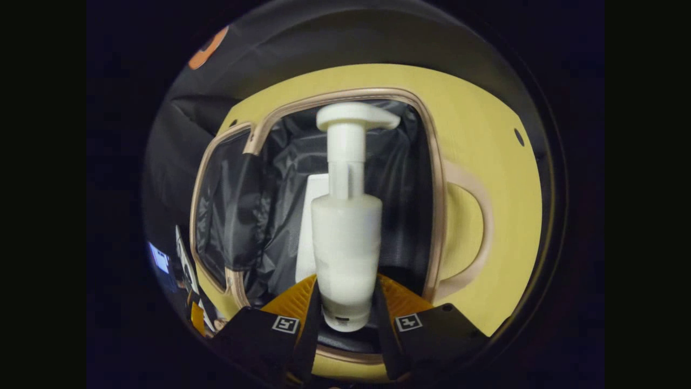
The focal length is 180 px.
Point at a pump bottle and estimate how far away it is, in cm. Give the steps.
Position in the image: (345, 243)
Edge pixels: (311, 211), (381, 221)
Size in pixels = √((381 − 311)² + (221 − 211)²) = 71 px
Physical size ≈ 3.9 cm
Depth = focal length × physical size ÷ size in pixels = 180 × 3.9 ÷ 71 = 9.9 cm
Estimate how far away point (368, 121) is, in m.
0.084
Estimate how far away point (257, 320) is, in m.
0.066
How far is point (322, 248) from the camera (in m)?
0.098
